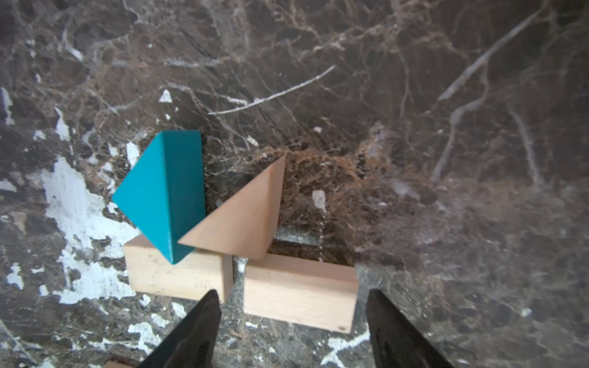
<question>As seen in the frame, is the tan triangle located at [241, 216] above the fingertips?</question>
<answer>Yes.</answer>
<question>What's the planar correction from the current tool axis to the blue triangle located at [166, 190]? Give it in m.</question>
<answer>0.056 metres to the left, 0.045 metres up.</answer>
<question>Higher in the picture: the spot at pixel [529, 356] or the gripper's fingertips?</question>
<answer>The gripper's fingertips.</answer>
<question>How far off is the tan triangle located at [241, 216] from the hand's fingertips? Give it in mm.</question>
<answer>Approx. 44 millimetres.</answer>
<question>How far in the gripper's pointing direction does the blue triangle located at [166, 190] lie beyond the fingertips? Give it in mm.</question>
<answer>Approx. 17 millimetres.</answer>
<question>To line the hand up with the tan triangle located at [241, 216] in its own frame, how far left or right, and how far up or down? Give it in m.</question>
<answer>0.022 metres to the left, 0.037 metres up.</answer>
